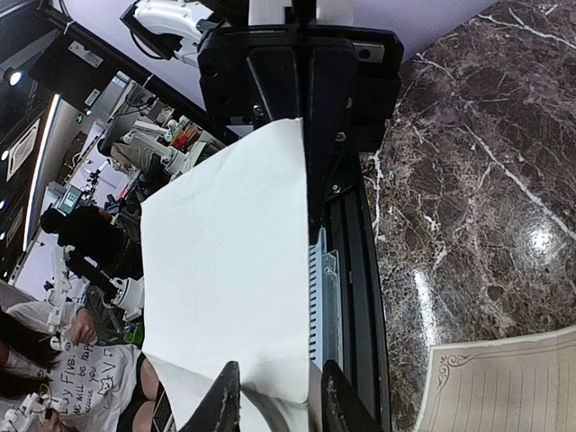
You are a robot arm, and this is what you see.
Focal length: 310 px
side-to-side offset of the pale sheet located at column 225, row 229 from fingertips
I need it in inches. 0.9 in to the left
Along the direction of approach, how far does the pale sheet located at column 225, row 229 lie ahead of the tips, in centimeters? ~4.9 cm
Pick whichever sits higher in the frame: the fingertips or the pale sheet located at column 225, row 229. the pale sheet located at column 225, row 229
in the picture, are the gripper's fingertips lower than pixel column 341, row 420 no
